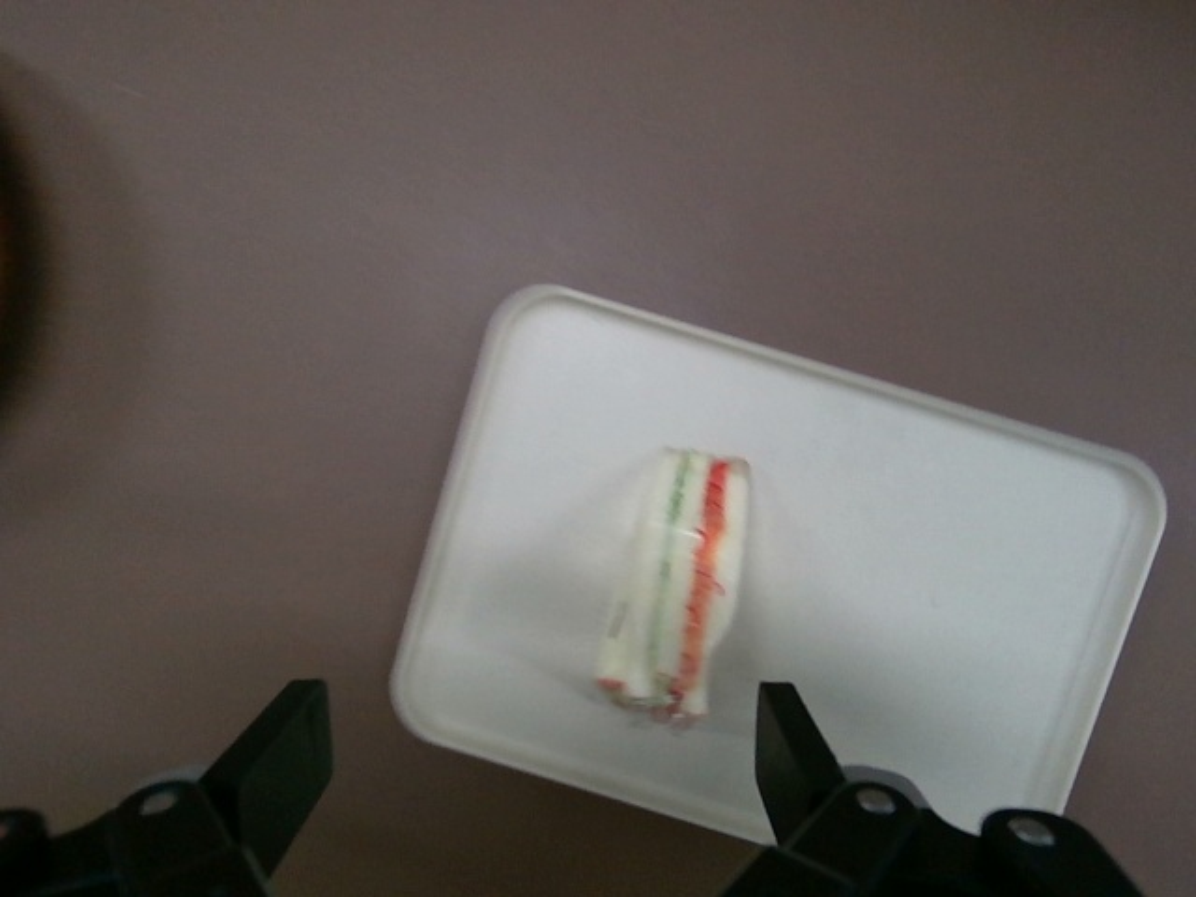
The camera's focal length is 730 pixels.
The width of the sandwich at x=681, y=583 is 6.0 cm.
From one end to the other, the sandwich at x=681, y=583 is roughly 13.8 cm.
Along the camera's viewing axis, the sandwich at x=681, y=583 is 36.5 cm out.
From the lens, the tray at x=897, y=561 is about 40.1 cm away.
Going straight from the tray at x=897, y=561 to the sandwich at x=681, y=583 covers 13.0 cm.
